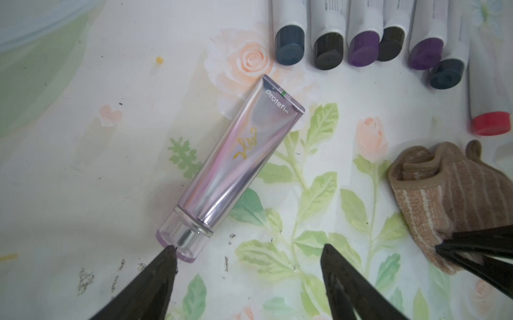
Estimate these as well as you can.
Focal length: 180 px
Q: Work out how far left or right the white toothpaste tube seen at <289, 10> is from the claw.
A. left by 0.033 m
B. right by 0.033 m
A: B
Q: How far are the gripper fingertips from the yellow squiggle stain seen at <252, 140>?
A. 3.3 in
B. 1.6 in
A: A
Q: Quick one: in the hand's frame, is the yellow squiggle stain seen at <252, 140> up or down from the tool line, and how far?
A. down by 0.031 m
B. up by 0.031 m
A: B
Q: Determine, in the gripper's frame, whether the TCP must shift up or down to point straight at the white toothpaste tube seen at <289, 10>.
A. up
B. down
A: A
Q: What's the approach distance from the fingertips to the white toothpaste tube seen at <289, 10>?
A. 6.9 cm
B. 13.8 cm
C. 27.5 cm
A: B
